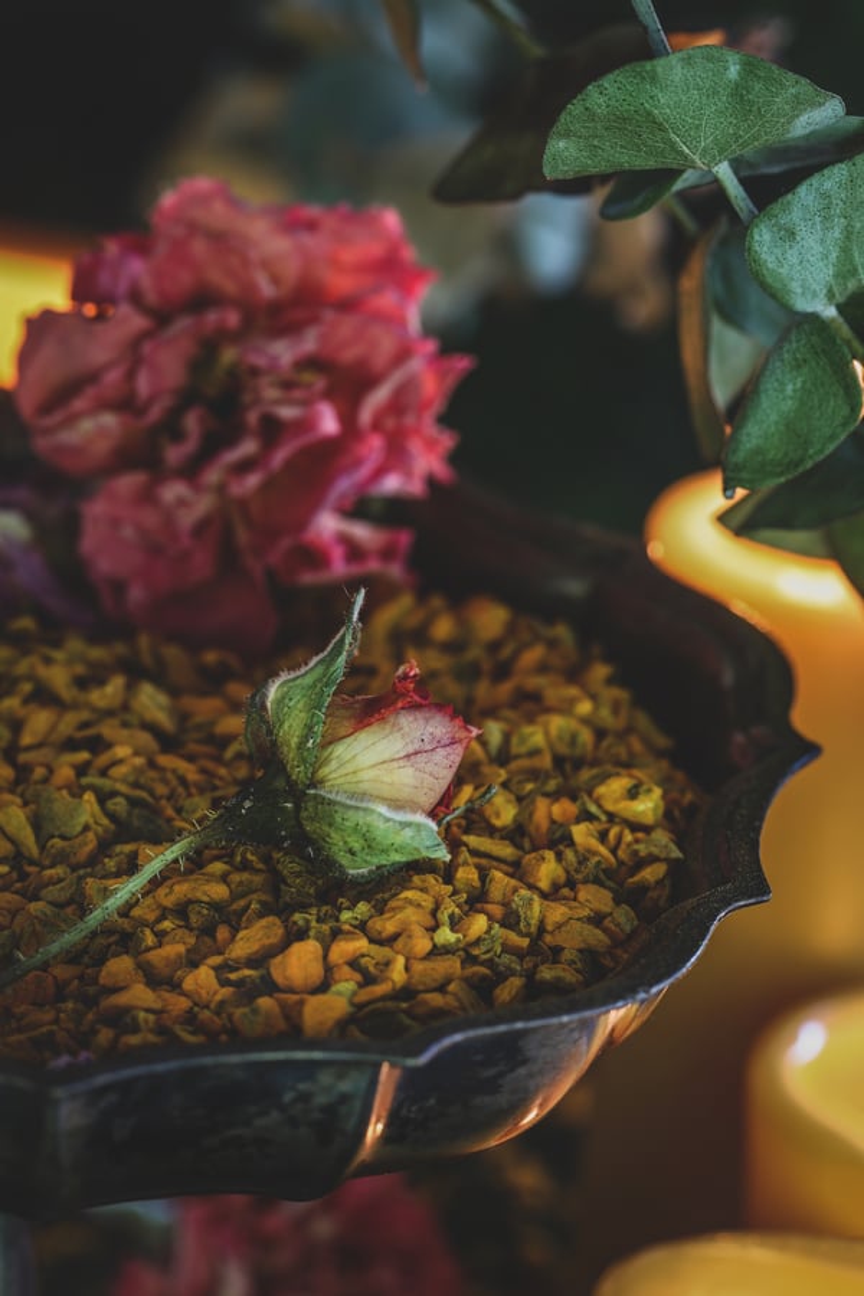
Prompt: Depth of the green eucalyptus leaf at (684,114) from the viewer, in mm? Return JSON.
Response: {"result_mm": 241}

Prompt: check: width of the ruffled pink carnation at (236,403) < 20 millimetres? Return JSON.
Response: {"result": false}

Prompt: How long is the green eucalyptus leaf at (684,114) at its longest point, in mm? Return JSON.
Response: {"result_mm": 31}

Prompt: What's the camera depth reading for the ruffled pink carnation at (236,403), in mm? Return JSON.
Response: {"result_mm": 303}

